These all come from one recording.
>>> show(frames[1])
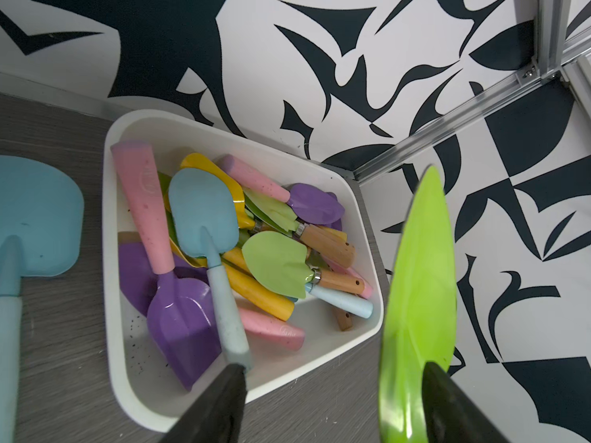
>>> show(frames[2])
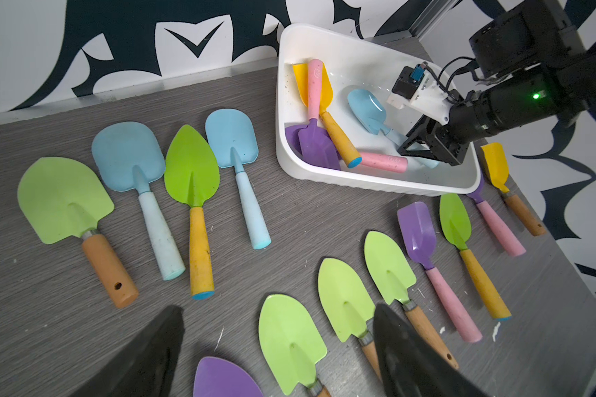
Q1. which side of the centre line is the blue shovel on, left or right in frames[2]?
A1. Left.

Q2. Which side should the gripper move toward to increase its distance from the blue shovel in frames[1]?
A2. Right.

